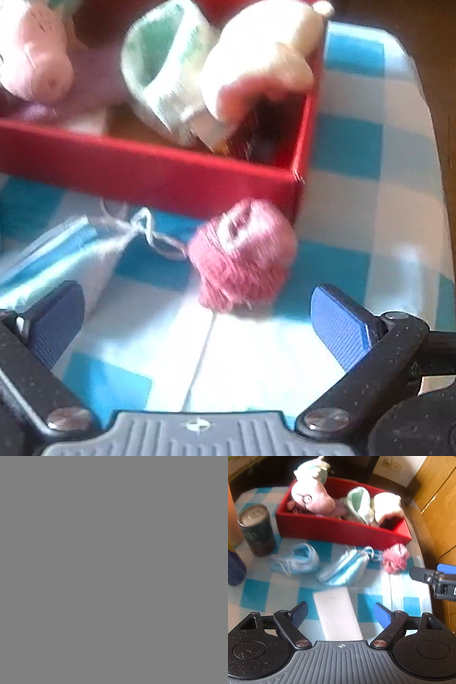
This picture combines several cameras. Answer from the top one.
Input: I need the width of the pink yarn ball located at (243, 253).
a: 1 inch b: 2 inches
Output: b
